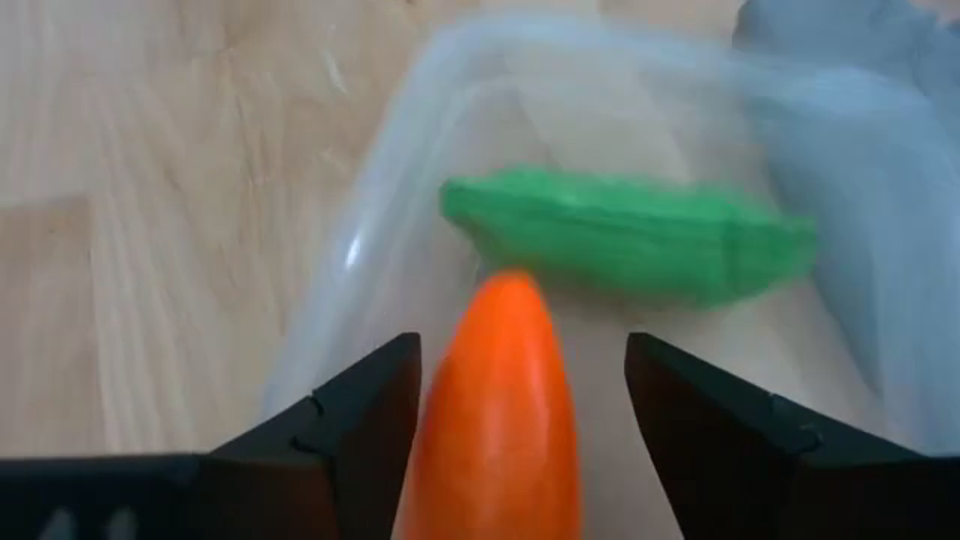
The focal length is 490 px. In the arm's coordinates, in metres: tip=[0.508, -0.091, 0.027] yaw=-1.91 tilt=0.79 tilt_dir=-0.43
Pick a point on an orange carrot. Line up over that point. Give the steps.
Orange carrot: at (491, 473)
Where the gripper would land: (528, 359)
Offset right in the picture ≈ -0.009 m
Offset up in the picture ≈ -0.025 m
Picture right, in the arm's axes = (cos(yaw), sin(yaw)) = (cos(-1.91), sin(-1.91)) = (-0.333, -0.943)
Picture up, in the arm's axes = (-sin(yaw), cos(yaw)) = (0.943, -0.333)
Move = offset right * picture right + offset up * picture up = -0.009 * (-0.333, -0.943) + (-0.025) * (0.943, -0.333) = (-0.021, 0.017) m
Target = tip + move = (0.508, -0.091) + (-0.021, 0.017) = (0.487, -0.074) m
Distance to move = sqrt((-0.021)^2 + 0.017^2) = 0.027 m
Lined up to begin with (within 0.02 m)? 0.027 >= 0.02, so no
